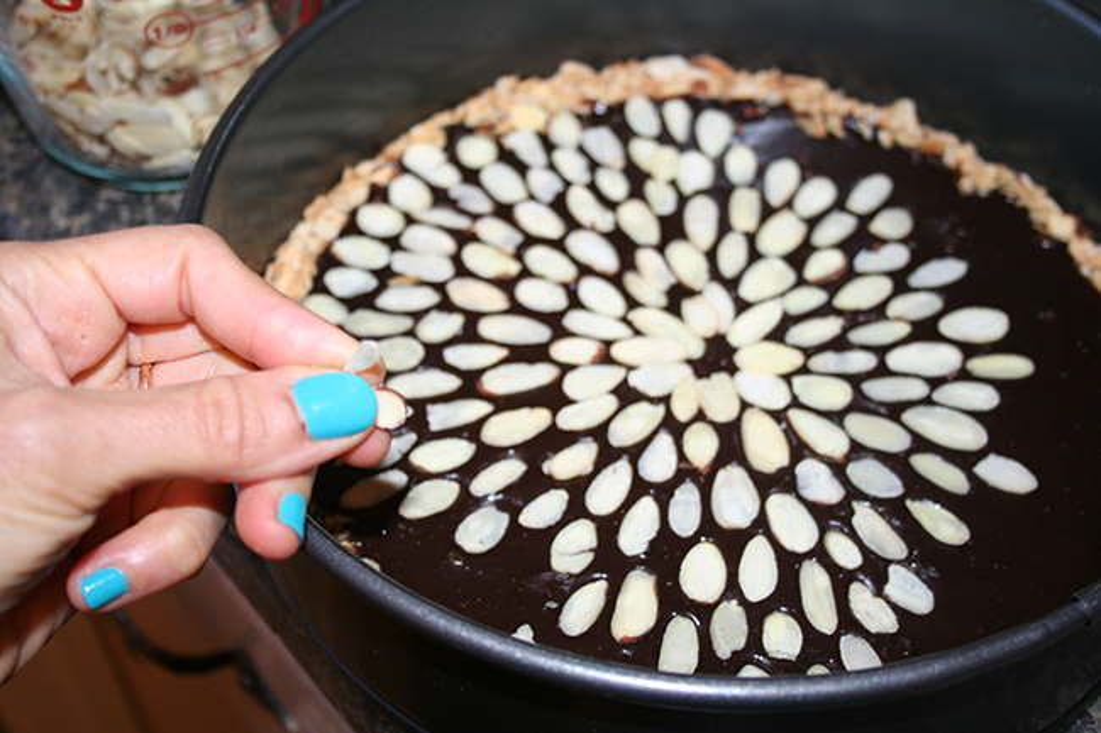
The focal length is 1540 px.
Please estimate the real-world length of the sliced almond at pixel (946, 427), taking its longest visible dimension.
I'd put the sliced almond at pixel (946, 427) at 2.0 centimeters.

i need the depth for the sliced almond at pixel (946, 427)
Estimated at 35.3 centimeters.

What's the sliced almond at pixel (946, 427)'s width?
I'd say 0.9 centimeters.

